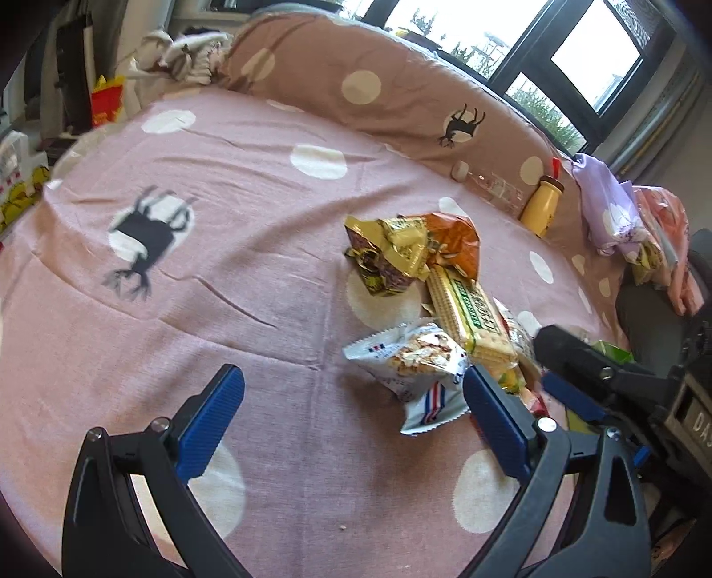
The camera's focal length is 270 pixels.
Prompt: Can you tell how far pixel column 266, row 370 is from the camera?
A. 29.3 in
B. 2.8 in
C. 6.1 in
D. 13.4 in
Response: C

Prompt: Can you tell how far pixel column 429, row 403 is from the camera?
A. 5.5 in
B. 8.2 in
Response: A

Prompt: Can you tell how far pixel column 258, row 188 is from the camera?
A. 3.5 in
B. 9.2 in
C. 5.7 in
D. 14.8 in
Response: B

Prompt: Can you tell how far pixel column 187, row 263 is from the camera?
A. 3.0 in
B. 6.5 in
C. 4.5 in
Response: B

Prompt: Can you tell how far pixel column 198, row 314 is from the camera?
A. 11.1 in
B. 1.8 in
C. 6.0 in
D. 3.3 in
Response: C

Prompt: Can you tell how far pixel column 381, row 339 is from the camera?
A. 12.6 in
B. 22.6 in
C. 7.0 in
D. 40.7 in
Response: C

